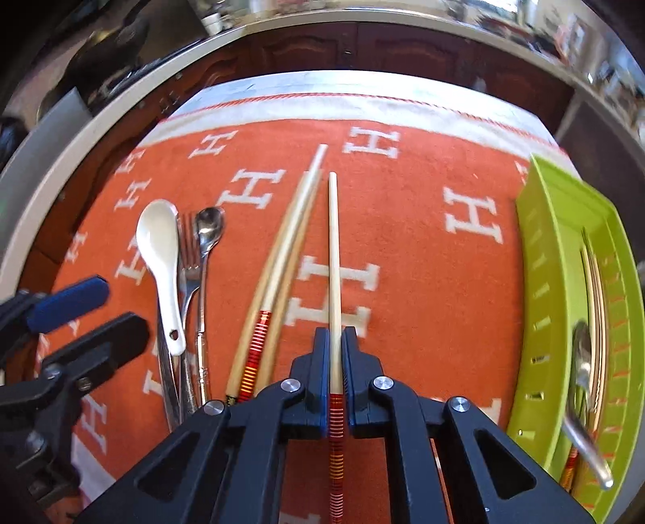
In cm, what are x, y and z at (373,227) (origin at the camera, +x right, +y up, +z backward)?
(2.6, 3.2, -15.7)

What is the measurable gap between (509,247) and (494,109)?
27.9 centimetres

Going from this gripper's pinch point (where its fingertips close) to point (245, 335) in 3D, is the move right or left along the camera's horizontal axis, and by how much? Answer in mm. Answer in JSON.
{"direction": "left", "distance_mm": 49}

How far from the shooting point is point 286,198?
0.568ft

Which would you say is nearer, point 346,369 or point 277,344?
point 346,369

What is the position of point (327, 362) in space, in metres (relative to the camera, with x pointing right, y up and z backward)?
(-0.002, -0.034, -0.092)

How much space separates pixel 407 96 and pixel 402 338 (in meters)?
0.301

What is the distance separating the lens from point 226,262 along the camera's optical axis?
15.4 cm

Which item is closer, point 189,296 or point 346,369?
point 346,369

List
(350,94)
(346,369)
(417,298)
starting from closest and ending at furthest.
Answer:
(346,369), (417,298), (350,94)

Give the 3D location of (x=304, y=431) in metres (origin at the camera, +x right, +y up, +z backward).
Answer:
(-0.009, -0.048, -0.065)

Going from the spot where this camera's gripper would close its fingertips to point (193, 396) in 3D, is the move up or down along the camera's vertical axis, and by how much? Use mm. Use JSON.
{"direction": "down", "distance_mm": 34}

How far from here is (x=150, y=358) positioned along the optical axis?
12.7cm

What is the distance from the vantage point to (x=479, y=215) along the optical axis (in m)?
0.157

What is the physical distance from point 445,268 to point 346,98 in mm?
239

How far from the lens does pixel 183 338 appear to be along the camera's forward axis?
12.0cm

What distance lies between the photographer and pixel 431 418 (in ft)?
0.216

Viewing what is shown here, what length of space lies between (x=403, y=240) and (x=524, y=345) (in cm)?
10.3

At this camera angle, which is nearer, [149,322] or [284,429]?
[284,429]

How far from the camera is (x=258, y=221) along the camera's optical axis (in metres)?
0.166

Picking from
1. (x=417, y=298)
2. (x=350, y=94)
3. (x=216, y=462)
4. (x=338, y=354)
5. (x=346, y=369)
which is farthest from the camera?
(x=350, y=94)

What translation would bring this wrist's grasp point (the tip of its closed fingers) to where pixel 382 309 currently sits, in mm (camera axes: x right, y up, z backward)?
(26, 18, -4)

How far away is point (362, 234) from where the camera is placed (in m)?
0.155

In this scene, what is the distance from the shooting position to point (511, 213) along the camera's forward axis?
15.7 cm

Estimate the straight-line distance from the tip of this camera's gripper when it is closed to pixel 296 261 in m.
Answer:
0.055

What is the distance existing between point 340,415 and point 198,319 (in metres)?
0.101

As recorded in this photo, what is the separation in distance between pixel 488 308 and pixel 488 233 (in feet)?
0.188
